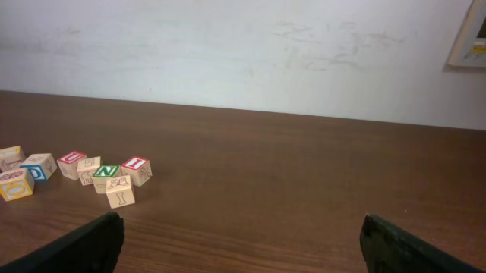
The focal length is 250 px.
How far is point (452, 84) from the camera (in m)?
0.532
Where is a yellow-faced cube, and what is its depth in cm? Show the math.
Position in the image: (17, 183)
Opposite edges: (12, 170), (20, 197)
Span in the image = √((20 - 12)² + (197 - 170)²) = 28 px
Physical span ≈ 4.1 cm
Depth = focal length × physical span / span in the image = 250 × 4.1 / 28 = 36.6 cm
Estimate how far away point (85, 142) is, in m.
0.482
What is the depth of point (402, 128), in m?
0.568
